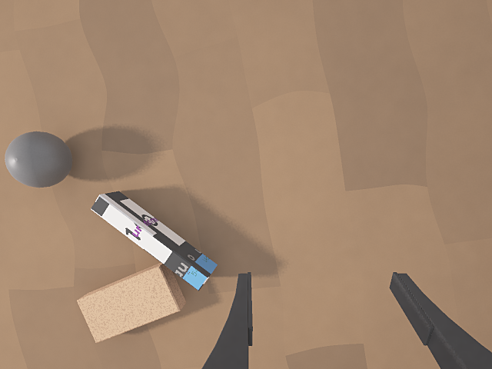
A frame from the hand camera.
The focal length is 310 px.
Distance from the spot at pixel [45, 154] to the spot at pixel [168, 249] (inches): 4.1
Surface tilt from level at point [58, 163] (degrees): 74
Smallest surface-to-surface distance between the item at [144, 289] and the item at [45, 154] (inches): 3.3
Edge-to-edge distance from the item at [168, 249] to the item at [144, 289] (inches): 0.3
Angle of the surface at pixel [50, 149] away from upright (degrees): 27
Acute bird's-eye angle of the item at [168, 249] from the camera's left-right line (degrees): 35
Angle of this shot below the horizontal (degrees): 81
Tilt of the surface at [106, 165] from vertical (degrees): 90
